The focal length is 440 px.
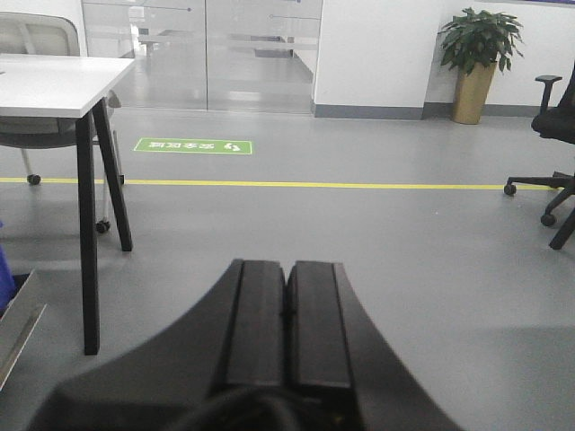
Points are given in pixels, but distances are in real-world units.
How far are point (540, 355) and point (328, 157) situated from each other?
1763 millimetres

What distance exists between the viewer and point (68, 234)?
187.4 cm

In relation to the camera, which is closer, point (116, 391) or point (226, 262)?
point (116, 391)

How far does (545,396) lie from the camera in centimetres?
124.3

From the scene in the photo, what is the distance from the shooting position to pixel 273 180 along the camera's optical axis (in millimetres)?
2520

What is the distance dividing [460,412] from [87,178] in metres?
1.19

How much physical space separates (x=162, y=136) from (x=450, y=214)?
1970 mm

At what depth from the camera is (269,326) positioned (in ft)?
0.29

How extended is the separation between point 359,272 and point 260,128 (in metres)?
1.94

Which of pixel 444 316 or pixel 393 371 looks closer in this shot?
pixel 393 371

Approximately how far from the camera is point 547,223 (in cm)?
216.3

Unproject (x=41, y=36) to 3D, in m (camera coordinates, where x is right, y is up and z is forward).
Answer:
(-0.820, 0.558, 1.568)

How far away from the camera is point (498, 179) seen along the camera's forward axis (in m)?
2.69

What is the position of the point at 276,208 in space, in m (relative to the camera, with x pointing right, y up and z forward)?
(-0.002, -0.064, 2.184)

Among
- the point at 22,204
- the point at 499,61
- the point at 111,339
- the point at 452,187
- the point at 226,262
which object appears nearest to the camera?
the point at 111,339

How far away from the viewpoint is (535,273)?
5.902ft

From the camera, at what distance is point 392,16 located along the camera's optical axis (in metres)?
3.42

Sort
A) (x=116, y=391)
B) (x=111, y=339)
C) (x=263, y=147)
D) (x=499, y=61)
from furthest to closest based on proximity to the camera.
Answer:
(x=499, y=61) → (x=263, y=147) → (x=111, y=339) → (x=116, y=391)

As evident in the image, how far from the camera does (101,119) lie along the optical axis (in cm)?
142.5

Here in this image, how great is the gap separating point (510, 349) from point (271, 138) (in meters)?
2.18

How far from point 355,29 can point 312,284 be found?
142.86 inches

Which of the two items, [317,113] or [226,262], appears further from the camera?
[317,113]

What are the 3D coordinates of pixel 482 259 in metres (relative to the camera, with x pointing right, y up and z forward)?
(0.859, -0.268, 1.867)
